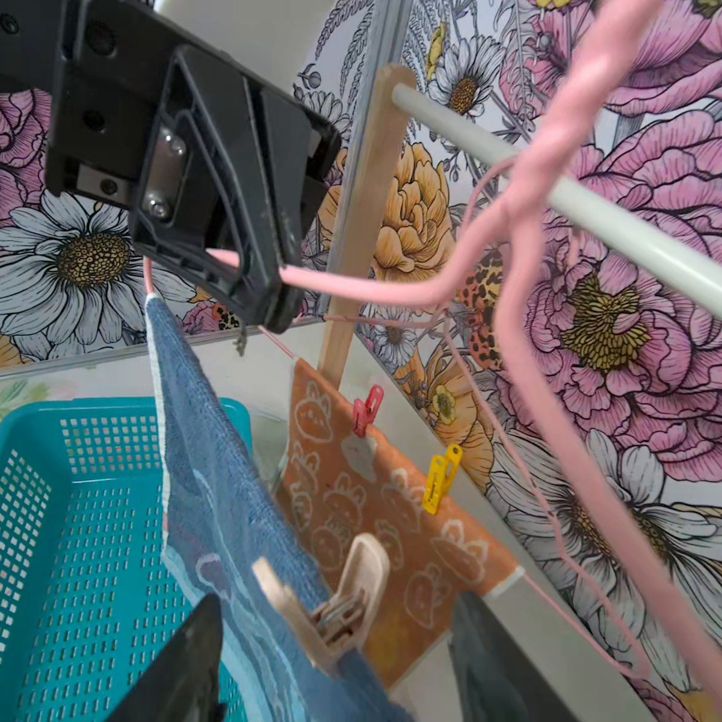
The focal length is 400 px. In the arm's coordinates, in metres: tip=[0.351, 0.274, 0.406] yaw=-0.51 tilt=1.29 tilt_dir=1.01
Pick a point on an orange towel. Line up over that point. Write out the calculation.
Orange towel: at (371, 500)
Spot straight below the gripper: below the image
Offset right in the image ≈ 0.080 m
Offset up in the image ≈ 0.183 m
Image right, in the arm's axes = (cos(yaw), sin(yaw)) = (cos(-0.51), sin(-0.51)) = (0.873, -0.488)
Image up, in the arm's axes = (-sin(yaw), cos(yaw)) = (0.488, 0.873)
Move = offset right · image right + offset up · image up = 0.080 · (0.873, -0.488) + 0.183 · (0.488, 0.873) = (0.159, 0.121) m
New position = tip + move = (0.351, 0.274) + (0.159, 0.121) = (0.510, 0.395) m
Length of the move = √(0.159² + 0.121²) = 0.200 m
Lined up to begin with (within 0.02 m)? 0.200 ≥ 0.02, so no
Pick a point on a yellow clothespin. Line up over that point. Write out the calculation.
Yellow clothespin: at (441, 479)
Spot straight below the gripper: below the image
Offset right in the image ≈ 0.106 m
Offset up in the image ≈ 0.143 m
Image right, in the arm's axes = (cos(yaw), sin(yaw)) = (cos(-0.51), sin(-0.51)) = (0.873, -0.488)
Image up, in the arm's axes = (-sin(yaw), cos(yaw)) = (0.488, 0.873)
Move = offset right · image right + offset up · image up = 0.106 · (0.873, -0.488) + 0.143 · (0.488, 0.873) = (0.162, 0.073) m
New position = tip + move = (0.351, 0.274) + (0.162, 0.073) = (0.513, 0.347) m
Length of the move = √(0.162² + 0.073²) = 0.178 m
Lined up to begin with (within 0.02 m)? 0.178 ≥ 0.02, so no
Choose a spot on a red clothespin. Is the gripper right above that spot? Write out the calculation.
Red clothespin: at (365, 409)
Spot straight below the gripper: below the image
Offset right in the image ≈ 0.047 m
Offset up in the image ≈ 0.196 m
Image right, in the arm's axes = (cos(yaw), sin(yaw)) = (cos(-0.51), sin(-0.51)) = (0.873, -0.488)
Image up, in the arm's axes = (-sin(yaw), cos(yaw)) = (0.488, 0.873)
Move = offset right · image right + offset up · image up = 0.047 · (0.873, -0.488) + 0.196 · (0.488, 0.873) = (0.137, 0.148) m
New position = tip + move = (0.351, 0.274) + (0.137, 0.148) = (0.488, 0.422) m
Length of the move = √(0.137² + 0.148²) = 0.202 m
Lined up (within 0.02 m)? 0.202 ≥ 0.02, so no
